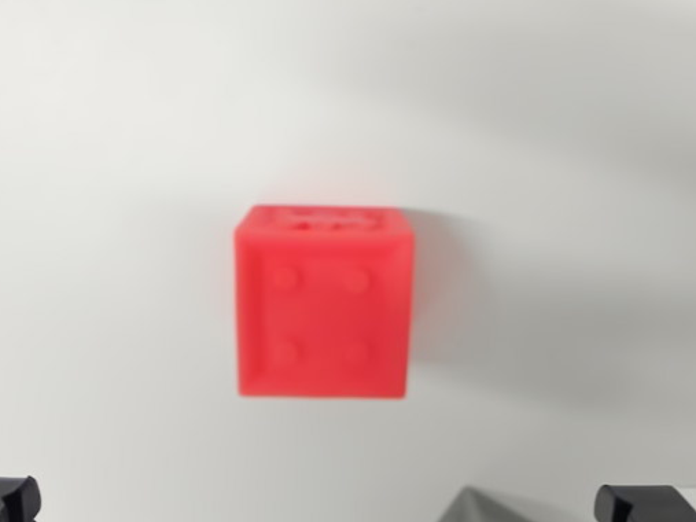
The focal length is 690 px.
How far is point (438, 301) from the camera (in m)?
0.27
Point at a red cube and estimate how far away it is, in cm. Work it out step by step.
Pixel: (324, 272)
Opposite edges: (238, 301), (411, 301)
Apparent size = 411 - 238 = 173 px
Actual size ~ 5.3 cm
Distance = focal length * actual size / apparent size = 690 * 5.3 / 173 = 21.1 cm
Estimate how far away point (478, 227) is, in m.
0.26
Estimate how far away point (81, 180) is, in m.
0.25
